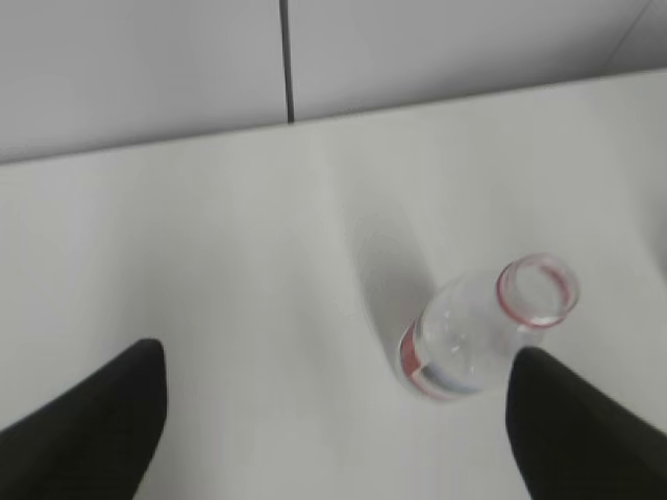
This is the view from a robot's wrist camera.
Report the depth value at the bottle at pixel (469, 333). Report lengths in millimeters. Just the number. 273
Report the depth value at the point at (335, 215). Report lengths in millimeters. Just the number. 465
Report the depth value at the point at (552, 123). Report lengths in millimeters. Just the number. 519
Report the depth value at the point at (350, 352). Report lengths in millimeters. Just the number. 413
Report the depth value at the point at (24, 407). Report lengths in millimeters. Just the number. 387
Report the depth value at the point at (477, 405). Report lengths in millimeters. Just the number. 400
